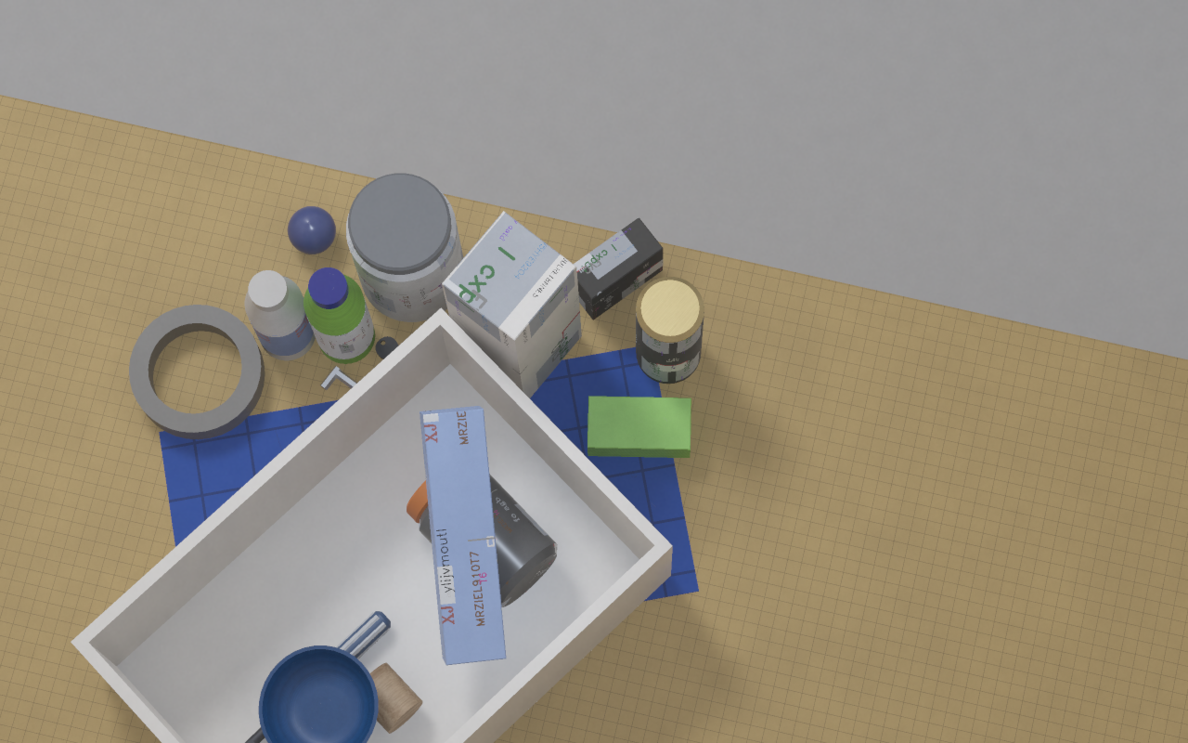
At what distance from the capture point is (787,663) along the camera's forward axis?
2211mm

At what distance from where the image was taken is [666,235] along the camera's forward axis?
3.194 m

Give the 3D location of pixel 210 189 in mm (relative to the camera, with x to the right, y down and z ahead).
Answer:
(-320, -152, 2321)

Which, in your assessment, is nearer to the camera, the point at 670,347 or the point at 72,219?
the point at 670,347

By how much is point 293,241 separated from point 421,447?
0.200 meters

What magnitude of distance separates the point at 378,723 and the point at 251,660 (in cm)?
11.3

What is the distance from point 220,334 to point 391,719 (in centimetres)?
35.6

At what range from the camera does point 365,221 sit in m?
2.164

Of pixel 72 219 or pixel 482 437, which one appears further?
pixel 72 219

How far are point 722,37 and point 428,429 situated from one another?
1.249 metres

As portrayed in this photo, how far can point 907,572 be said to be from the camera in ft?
7.310

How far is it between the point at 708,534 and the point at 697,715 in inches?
5.75

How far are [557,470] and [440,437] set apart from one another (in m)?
0.147

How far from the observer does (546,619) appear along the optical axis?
2.219m

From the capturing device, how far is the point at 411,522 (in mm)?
2241

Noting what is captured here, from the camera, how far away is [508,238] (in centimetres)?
210.0

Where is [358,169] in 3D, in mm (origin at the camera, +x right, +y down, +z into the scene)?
(-272, -233, 3220)

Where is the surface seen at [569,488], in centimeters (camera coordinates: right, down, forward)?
(-2.0, 9.5, 224.6)

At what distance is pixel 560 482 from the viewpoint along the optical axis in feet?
7.374

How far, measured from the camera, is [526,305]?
6.845ft
